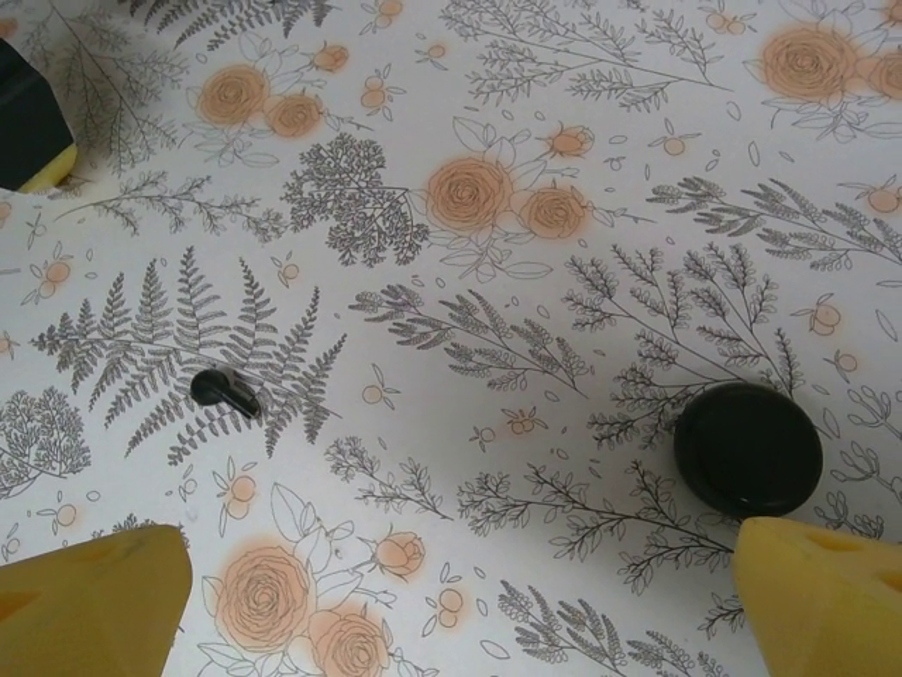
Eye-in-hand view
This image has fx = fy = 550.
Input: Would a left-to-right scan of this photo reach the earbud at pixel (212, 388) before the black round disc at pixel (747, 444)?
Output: yes
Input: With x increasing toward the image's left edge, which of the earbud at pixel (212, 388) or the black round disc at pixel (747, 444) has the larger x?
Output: the earbud
